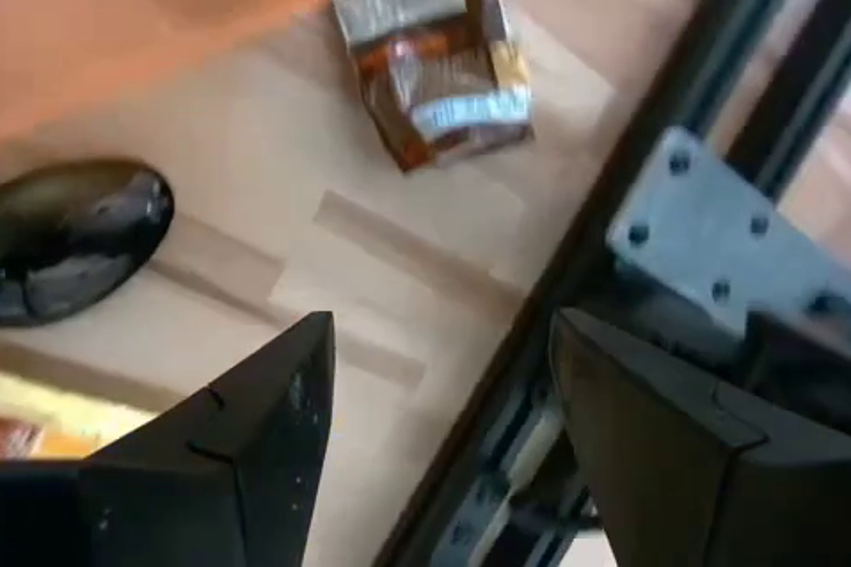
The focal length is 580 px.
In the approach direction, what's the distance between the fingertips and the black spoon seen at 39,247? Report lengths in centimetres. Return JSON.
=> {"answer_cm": 5.7}
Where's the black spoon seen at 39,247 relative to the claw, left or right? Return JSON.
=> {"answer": "left"}
